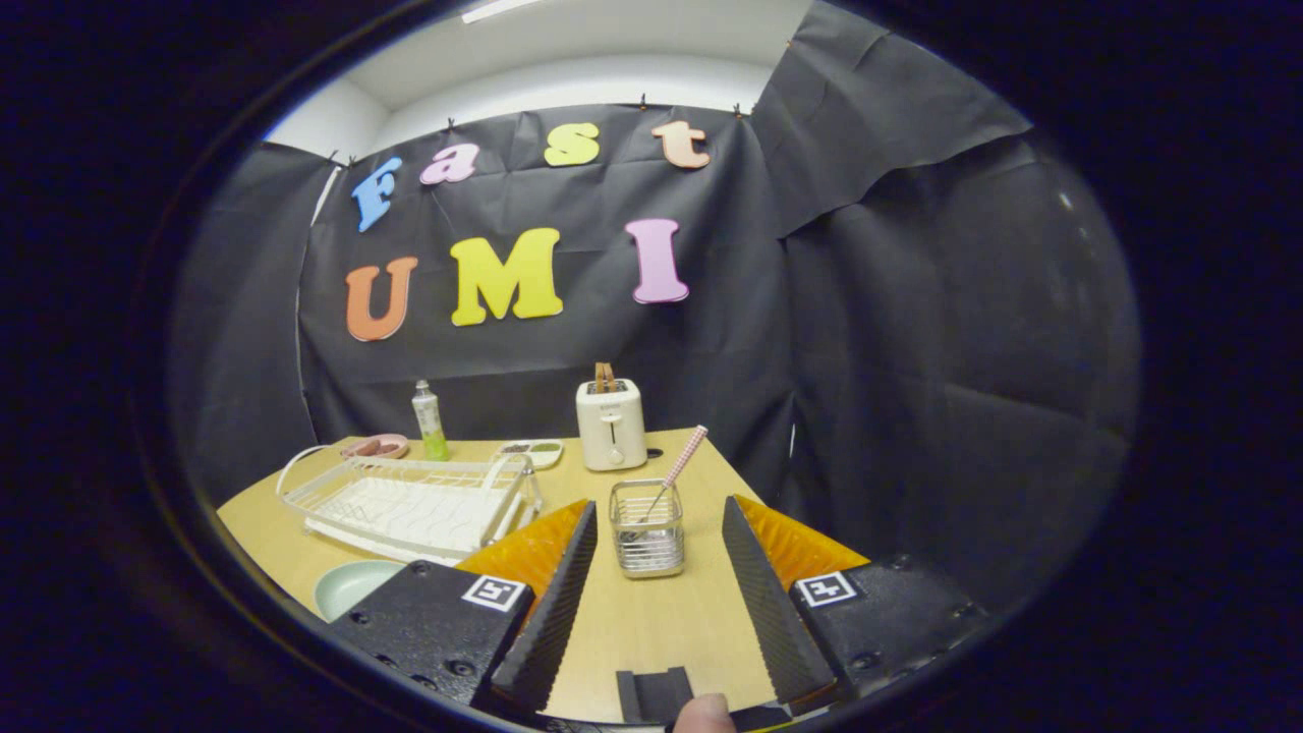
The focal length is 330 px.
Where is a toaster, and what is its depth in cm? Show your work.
Pixel: (608, 410)
Opposite edges: (579, 428), (643, 420)
Size in the image = sqrt((643 - 579)^2 + (428 - 420)^2) = 64 px
True size ≈ 12.4 cm
Depth = focal length * true size / size in the image = 330 * 12.4 / 64 = 63.9 cm
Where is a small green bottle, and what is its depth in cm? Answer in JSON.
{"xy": [422, 403], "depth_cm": 60.1}
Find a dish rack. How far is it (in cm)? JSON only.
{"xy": [413, 510], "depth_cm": 35.8}
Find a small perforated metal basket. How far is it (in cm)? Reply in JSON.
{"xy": [644, 541], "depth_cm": 28.6}
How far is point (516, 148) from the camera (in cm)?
78.8
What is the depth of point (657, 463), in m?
0.645
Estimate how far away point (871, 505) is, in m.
0.628
